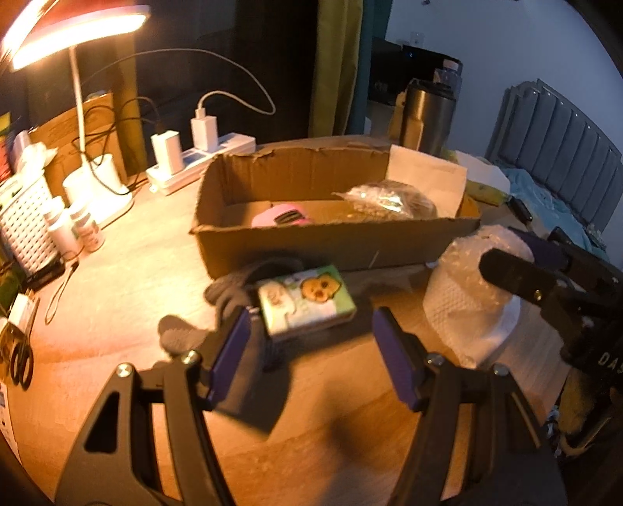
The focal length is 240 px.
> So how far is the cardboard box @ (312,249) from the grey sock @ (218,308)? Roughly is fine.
0.08 m
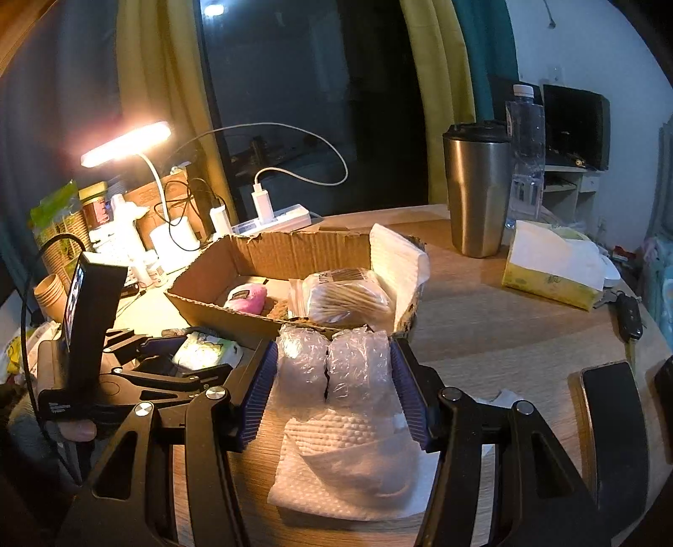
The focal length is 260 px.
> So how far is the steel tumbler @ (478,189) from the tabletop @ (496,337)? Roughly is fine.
0.16 m
